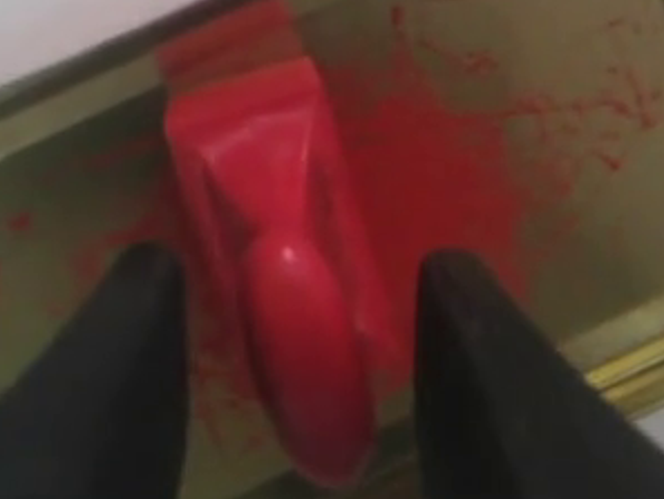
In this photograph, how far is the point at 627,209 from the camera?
0.581 feet

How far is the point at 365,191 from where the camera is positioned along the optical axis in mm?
169

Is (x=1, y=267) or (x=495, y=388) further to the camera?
(x=1, y=267)

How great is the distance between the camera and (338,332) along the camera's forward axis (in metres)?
0.117

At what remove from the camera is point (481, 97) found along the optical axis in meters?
0.167

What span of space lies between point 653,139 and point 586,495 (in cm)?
10.5

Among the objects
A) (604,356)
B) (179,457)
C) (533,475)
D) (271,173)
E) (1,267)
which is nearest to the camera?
(533,475)

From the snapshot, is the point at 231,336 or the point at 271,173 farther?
the point at 231,336

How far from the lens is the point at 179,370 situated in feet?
0.373

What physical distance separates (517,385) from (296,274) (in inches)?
1.16

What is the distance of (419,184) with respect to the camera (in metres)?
0.171

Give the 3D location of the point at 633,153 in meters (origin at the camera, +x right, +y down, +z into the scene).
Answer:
(0.047, -0.015, 0.174)

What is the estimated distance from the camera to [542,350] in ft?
0.340

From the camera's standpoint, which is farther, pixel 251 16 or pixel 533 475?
pixel 251 16

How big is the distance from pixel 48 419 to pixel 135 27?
0.251 feet

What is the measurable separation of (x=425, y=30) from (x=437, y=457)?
0.249 feet

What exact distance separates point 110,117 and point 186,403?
5.6cm

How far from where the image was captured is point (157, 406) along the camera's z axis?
10.3cm

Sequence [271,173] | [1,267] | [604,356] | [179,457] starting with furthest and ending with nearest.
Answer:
[604,356] → [1,267] → [271,173] → [179,457]

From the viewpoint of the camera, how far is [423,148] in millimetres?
169

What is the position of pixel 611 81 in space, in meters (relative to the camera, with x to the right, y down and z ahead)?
(0.043, -0.026, 0.169)

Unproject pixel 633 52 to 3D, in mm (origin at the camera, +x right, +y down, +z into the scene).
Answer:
(46, -30, 168)

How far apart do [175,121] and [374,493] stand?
0.071 meters
